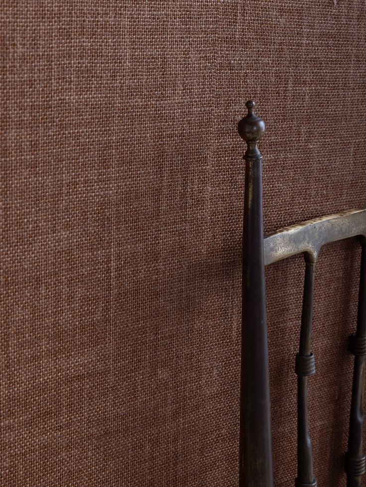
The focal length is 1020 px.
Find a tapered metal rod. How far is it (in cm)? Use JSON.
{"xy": [303, 379], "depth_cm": 82.3}
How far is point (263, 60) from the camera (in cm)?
77.8
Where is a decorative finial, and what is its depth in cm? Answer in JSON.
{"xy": [251, 131], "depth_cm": 71.5}
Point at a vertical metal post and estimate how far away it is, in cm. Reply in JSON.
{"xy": [252, 321], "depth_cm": 73.3}
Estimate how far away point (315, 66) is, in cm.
81.4
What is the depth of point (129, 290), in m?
0.732
